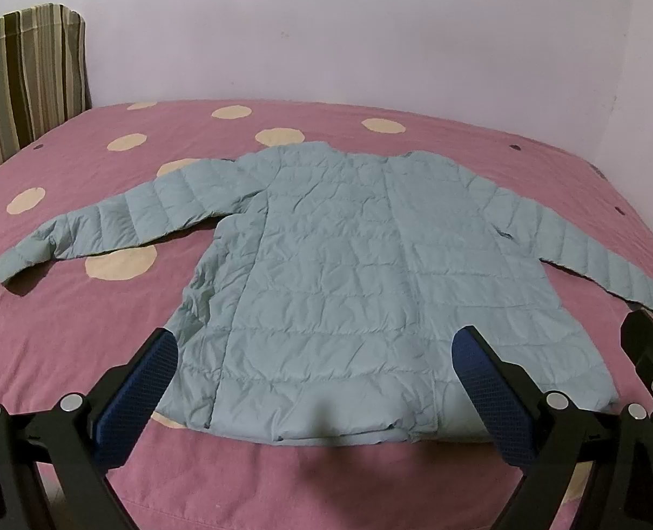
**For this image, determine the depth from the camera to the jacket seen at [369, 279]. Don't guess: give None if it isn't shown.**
Depth: 0.362 metres.

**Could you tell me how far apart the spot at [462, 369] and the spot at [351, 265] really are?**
Roughly 0.273 metres.

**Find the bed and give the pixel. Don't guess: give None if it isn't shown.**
[315, 510]

